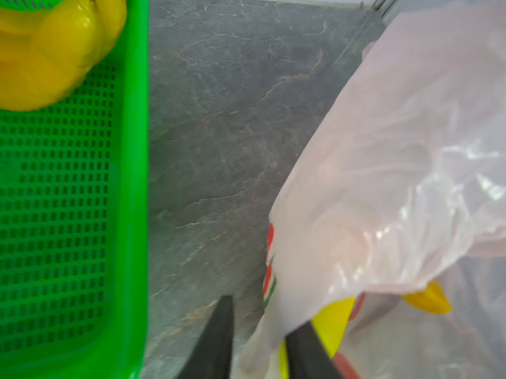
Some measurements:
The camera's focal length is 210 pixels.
Input: How far must the arm move sideways so the gripper is aligned with the green basket seen at (x=47, y=171)? Tell me briefly.
Output: About 19.6 centimetres left, I think.
Input: To center the gripper's aim on the banana seen at (x=11, y=21), which vertical direction in the camera picture? Answer in a sentence.
Output: I'd say up.
Input: how much further forward from the gripper tips to the banana seen at (x=11, y=21)
Tell me briefly.
Output: 18.0 centimetres from the fingertips.
Input: Which direction and how far sideways to align the fingertips with the banana seen at (x=11, y=21)? Tell me briefly.
Output: From here, 22.5 centimetres left.
Input: gripper pushed 7.1 centimetres where it points... still short of the green basket seen at (x=47, y=171)?
Output: yes
